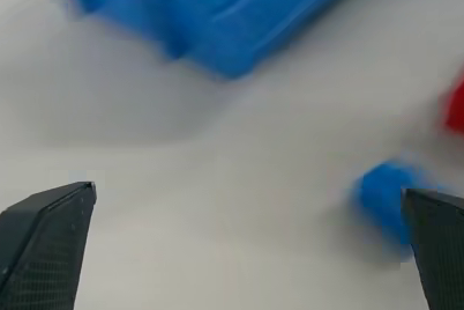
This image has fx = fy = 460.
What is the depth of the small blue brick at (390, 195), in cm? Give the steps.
Physical size: about 2.8 cm
Opposite edges: (377, 226), (404, 164)
Apparent size = sqrt((404 - 377)^2 + (226 - 164)^2) = 68 px
Depth = focal length * physical size / apparent size = 460 * 2.8 / 68 = 18.9 cm
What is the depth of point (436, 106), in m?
0.20
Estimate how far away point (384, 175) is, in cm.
18.1
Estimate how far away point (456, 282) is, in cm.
7.9
